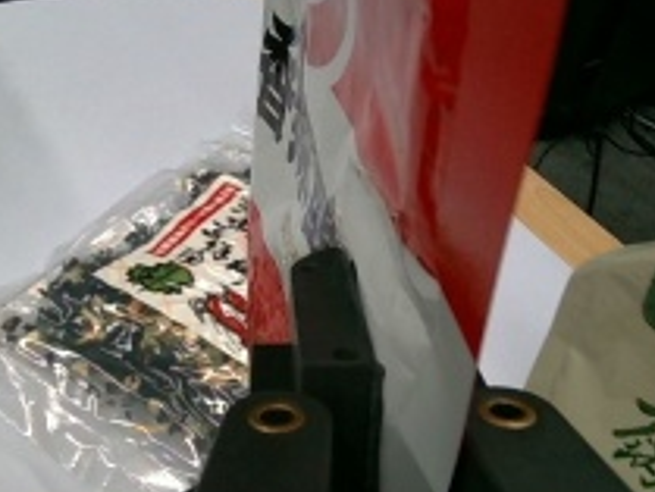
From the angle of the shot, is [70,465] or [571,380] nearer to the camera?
[571,380]

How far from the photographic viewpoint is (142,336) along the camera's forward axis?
328mm

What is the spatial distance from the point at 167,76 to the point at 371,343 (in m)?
0.506

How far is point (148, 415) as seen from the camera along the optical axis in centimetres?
30.2

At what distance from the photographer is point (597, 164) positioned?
1.695 meters

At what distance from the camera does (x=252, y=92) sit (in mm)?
543

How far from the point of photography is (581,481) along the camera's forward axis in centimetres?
6.3

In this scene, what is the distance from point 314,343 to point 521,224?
16.22 inches

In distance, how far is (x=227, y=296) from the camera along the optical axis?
0.352 meters

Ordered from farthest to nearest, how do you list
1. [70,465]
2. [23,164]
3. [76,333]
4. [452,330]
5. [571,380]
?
1. [23,164]
2. [76,333]
3. [70,465]
4. [571,380]
5. [452,330]

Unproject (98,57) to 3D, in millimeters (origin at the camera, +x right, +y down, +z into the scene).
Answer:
(-188, -154, 551)

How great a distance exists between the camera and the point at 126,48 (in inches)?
22.32

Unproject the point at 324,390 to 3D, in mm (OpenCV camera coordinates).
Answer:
(0, 16, 76)

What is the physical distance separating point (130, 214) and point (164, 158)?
0.245 feet

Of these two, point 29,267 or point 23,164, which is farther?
point 23,164

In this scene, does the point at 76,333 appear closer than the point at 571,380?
No

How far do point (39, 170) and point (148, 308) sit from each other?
0.166 meters

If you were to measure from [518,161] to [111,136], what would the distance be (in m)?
0.464

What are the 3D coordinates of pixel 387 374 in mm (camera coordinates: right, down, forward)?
(6, 14, 75)

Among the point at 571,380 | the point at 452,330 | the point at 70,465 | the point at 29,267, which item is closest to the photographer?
the point at 452,330

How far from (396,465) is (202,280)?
293 millimetres

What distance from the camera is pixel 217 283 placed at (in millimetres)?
358

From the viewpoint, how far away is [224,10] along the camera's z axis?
0.638 meters
